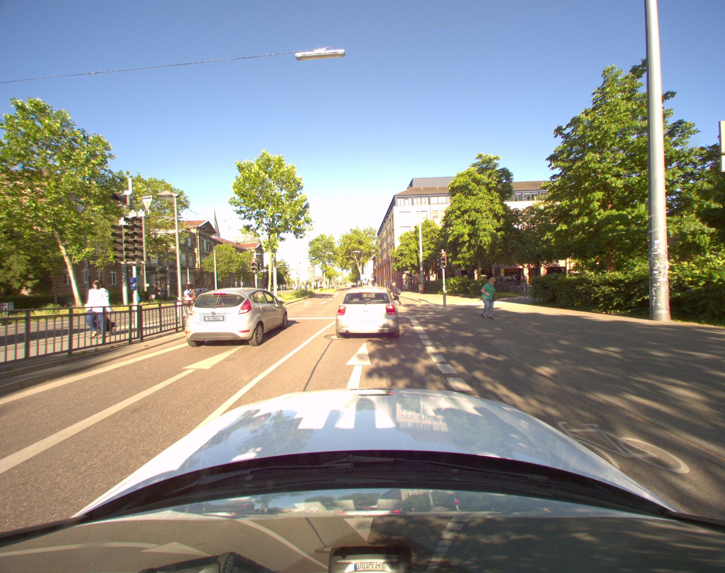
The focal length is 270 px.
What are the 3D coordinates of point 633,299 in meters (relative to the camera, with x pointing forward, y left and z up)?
(9.64, -9.46, -0.51)

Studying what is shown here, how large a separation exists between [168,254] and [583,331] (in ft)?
152

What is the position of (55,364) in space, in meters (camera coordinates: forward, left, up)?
(4.91, 5.64, -1.43)

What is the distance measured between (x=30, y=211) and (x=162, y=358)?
1861cm

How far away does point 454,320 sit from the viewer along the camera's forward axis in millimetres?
10827

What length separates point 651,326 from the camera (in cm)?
746

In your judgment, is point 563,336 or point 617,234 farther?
point 617,234

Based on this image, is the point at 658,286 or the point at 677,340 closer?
the point at 677,340

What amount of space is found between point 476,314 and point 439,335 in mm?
4841

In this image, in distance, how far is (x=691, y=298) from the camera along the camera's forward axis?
27.1 feet

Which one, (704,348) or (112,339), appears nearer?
(704,348)

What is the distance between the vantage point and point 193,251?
6700 cm

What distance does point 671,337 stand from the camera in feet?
20.3

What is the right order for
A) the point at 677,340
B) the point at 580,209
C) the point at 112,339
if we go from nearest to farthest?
the point at 677,340 → the point at 112,339 → the point at 580,209

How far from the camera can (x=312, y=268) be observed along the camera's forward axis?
2721 inches

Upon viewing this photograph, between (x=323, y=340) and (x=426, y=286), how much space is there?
29636mm

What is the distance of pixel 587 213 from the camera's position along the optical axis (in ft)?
42.9

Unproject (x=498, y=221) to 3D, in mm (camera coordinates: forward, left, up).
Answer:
(22941, -11026, 5324)

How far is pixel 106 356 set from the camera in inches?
220

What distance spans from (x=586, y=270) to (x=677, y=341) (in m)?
6.27

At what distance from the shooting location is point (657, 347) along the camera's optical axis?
5.51 meters

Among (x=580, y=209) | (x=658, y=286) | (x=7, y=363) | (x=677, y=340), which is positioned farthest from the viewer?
(x=580, y=209)

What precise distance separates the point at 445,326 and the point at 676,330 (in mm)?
5651
